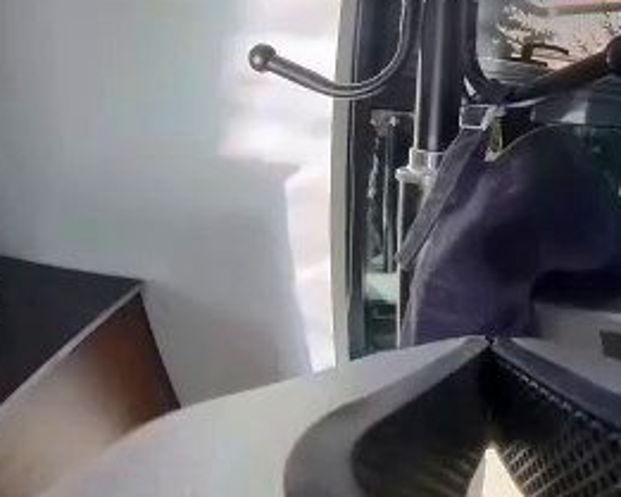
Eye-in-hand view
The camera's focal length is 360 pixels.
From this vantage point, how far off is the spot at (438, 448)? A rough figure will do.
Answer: 9 centimeters
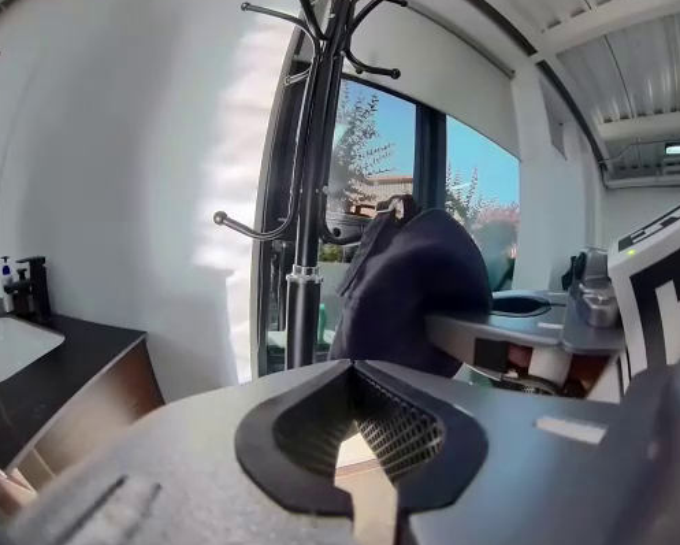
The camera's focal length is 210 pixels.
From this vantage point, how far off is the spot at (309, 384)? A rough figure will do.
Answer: 8 centimeters
